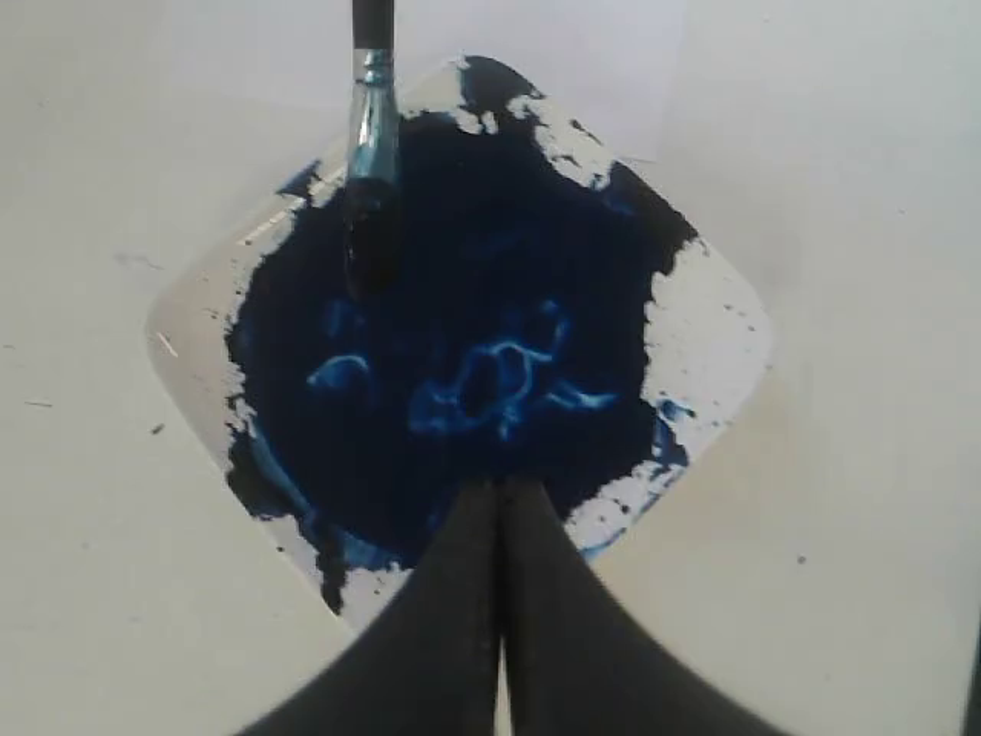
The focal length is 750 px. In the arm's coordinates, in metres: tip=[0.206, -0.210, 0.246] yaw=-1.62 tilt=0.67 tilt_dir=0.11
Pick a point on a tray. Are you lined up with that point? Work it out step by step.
Tray: pixel (721, 339)
Where the gripper would land if lowered straight down: (555, 558)
Error right in the image ≈ 0.078 m
Error up in the image ≈ 0.096 m
Image right, in the arm's axes = (cos(yaw), sin(yaw)) = (cos(-1.62), sin(-1.62)) = (-0.049, -0.999)
Image up, in the arm's axes = (-sin(yaw), cos(yaw)) = (0.999, -0.049)
Move = error right × image right + error up × image up = 0.078 × (-0.049, -0.999) + 0.096 × (0.999, -0.049) = (0.092, -0.083) m
Target = tip + move = (0.206, -0.210) + (0.092, -0.083) = (0.298, -0.293) m
Distance to move = √(0.092² + (-0.083)²) = 0.124 m
Lined up (within 0.02 m)? 0.124 ≥ 0.02, so no
